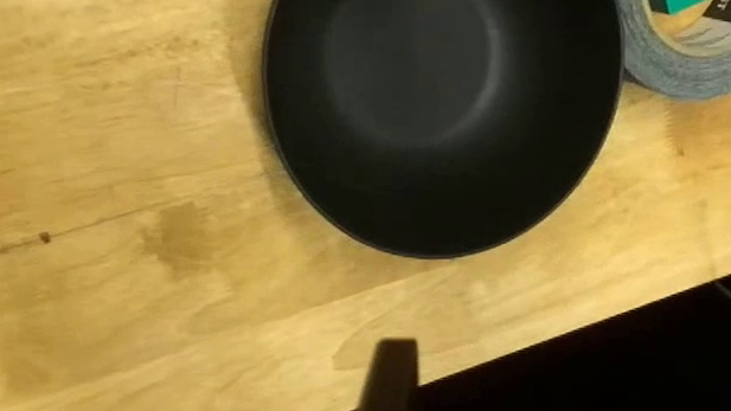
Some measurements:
- From where this photo was taken, how far away is the spot at pixel 171,321 in mm? Format: JSON
- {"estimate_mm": 463}
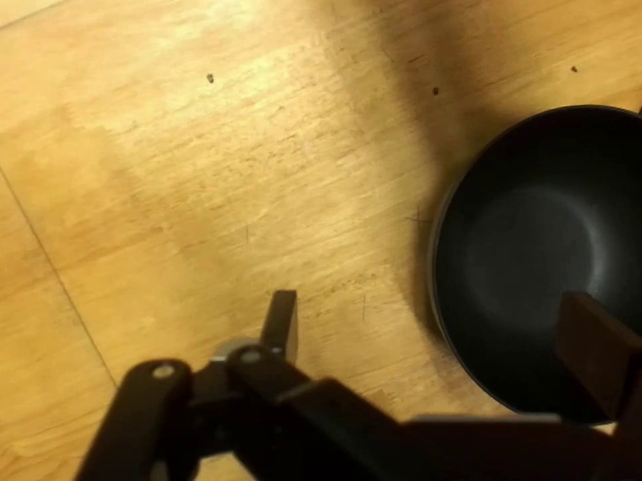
- From where this photo was taken, how far away is the spot at pixel 3,196 in mm? Format: JSON
- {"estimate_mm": 313}
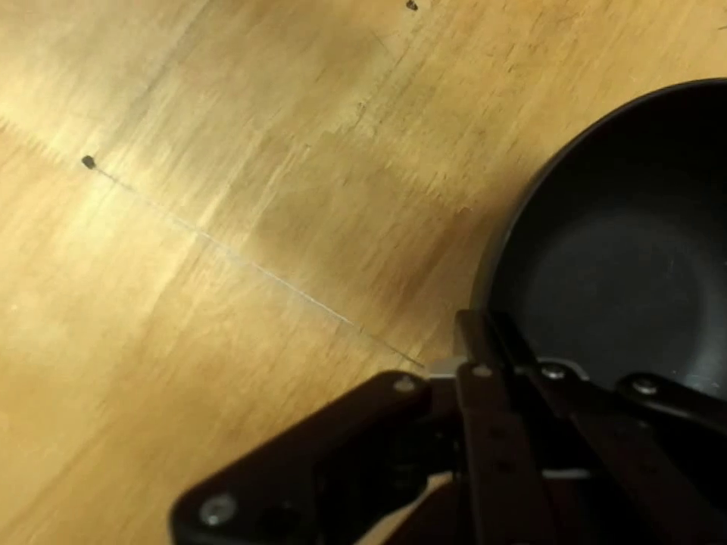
- From where this photo was taken, how far away is the bowl located at 625,288 in mm? Format: JSON
- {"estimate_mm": 224}
